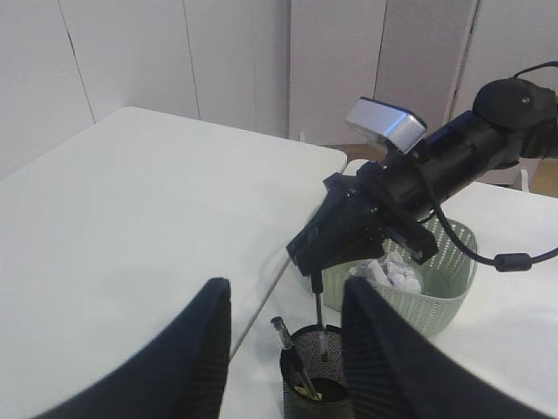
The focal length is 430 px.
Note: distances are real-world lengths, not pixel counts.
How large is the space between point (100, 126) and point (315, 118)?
1.25 m

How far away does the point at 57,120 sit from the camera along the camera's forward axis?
937mm

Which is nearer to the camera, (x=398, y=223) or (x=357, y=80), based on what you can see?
(x=398, y=223)

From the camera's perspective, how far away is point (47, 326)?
570 mm

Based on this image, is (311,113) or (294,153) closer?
(294,153)

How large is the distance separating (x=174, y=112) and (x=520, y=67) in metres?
1.26

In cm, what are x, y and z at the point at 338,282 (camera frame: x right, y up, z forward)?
(7.3, -10.8, 53.1)

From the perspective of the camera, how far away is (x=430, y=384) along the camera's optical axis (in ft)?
0.23

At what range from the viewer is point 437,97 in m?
1.77

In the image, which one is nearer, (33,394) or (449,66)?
(33,394)

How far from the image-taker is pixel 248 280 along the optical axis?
24.81 inches

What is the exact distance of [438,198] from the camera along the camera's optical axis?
0.40 m

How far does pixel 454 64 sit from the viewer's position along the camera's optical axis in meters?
1.66

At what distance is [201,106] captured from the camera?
4.666 ft

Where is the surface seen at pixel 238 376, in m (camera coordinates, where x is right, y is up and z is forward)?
(-0.049, -0.215, 0.510)

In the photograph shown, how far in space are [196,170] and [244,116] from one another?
896 mm

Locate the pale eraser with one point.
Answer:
(302, 390)

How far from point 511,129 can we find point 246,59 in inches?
52.88
